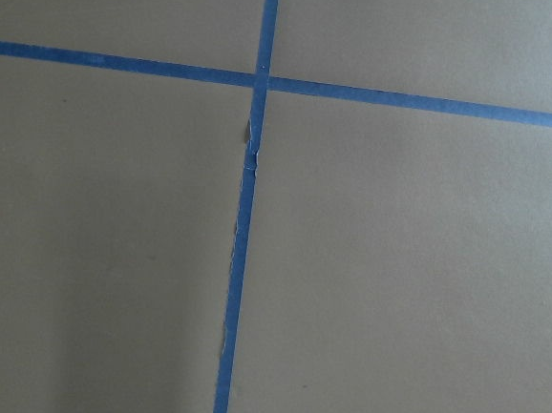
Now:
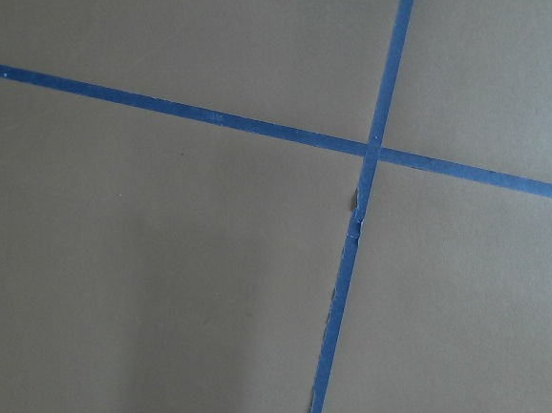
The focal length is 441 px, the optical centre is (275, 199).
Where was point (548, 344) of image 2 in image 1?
[448, 254]
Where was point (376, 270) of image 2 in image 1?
[276, 199]
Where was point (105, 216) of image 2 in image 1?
out of view
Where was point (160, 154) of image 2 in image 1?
[42, 103]
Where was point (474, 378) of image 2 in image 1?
[381, 294]
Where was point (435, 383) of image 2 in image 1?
[344, 304]
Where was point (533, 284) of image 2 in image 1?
[429, 197]
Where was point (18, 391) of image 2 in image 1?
out of view
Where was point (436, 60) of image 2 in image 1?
out of view
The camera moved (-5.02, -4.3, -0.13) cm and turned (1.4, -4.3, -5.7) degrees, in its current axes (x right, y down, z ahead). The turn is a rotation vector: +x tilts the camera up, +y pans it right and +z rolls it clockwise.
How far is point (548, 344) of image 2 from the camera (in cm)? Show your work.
Same point in image 1: (448, 254)
Lens distortion: small
Without the rotation = (448, 254) rotated by (-1.4, 4.3, 5.7) degrees = (481, 286)
Disparity in x = 481 − 548 = -67 px
Pixels from centre = 481 − 275 = 206 px
Depth = (focal length × move right − pixels from centre × move ahead) ÷ disparity = (441 × (-5.02) − 206 × (-0.13)) ÷ (-67) = (-2213.82 − (-26.78)) ÷ (-67) = -2187.04 ÷ (-67) = 32.6 cm
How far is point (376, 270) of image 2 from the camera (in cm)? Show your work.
Same point in image 1: (276, 199)
Lens distortion: small
Without the rotation = (276, 199) rotated by (-1.4, 4.3, 5.7) degrees = (309, 212)
Disparity in x = 309 − 376 = -67 px
Pixels from centre = 309 − 275 = 34 px
Depth = (focal length × move right − pixels from centre × move ahead) ÷ disparity = (441 × (-5.02) − 34 × (-0.13)) ÷ (-67) = (-2213.82 − (-4.42)) ÷ (-67) = -2209.4 ÷ (-67) = 33.0 cm
